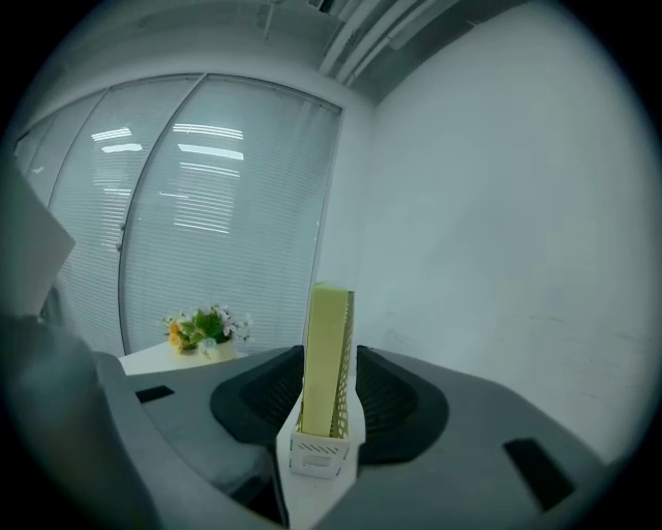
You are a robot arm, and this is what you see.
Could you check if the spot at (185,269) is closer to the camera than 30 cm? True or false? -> false
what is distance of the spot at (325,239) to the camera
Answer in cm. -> around 87.3 cm
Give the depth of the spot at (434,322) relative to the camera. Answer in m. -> around 0.480 m
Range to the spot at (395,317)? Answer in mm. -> around 639 mm
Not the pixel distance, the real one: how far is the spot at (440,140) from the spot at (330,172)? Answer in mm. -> around 651 mm
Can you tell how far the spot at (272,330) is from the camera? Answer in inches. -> around 30.7 in
